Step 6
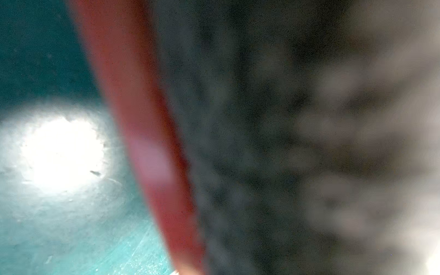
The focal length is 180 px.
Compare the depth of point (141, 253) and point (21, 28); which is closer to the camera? point (21, 28)
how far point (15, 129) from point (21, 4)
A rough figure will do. 2 inches
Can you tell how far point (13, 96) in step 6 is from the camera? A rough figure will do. 3 inches
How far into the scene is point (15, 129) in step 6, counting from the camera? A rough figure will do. 3 inches
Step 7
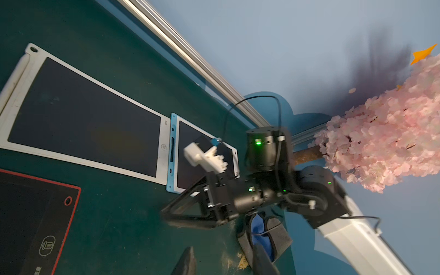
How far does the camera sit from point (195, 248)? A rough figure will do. 15 inches
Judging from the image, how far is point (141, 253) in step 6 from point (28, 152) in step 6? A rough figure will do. 6 inches
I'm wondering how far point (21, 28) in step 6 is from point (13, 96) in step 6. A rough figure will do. 1 inch
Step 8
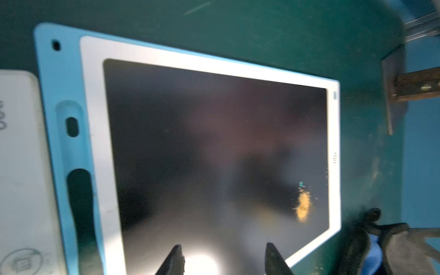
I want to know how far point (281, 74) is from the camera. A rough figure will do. 7 inches
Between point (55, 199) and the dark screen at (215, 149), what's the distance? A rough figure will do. 4 inches
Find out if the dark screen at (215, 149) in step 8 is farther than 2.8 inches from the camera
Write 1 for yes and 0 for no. 1
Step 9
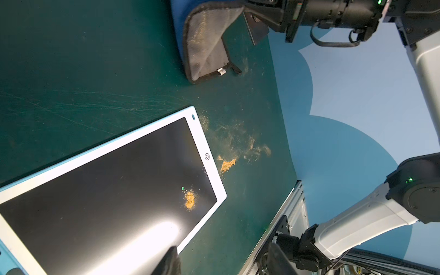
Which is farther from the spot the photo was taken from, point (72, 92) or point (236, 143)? point (236, 143)
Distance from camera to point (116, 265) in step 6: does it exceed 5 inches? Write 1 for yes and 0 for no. 1
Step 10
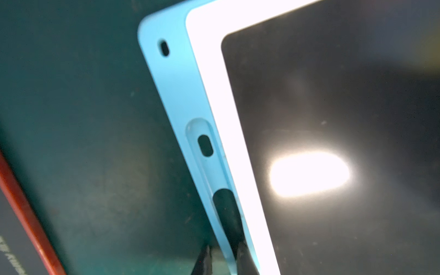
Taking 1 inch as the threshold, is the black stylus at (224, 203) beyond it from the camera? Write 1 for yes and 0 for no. 1
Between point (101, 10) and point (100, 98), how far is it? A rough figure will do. 1 inch
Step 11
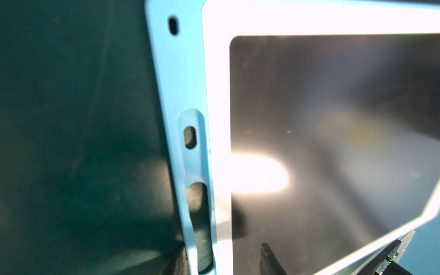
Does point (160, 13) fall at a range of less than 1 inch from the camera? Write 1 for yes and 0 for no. 0
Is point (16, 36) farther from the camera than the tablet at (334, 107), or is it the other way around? the tablet at (334, 107)
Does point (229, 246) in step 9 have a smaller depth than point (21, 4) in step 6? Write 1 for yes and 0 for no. 0
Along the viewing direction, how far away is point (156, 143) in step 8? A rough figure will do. 5 inches
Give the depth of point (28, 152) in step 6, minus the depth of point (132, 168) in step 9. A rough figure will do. -6 inches
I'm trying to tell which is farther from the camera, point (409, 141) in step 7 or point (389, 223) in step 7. point (389, 223) in step 7
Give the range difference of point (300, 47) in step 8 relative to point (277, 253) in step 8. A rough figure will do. 4 inches
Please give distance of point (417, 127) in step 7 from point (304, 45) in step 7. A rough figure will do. 13 inches
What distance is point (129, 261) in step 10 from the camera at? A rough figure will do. 4 inches
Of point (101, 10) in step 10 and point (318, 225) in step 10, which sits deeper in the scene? point (318, 225) in step 10
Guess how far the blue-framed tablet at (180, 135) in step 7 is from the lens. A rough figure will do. 17 inches
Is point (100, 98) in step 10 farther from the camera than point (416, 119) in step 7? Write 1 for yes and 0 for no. 0
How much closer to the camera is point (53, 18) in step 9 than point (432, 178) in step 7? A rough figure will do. 14 inches
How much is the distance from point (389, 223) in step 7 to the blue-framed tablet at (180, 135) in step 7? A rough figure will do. 29 inches
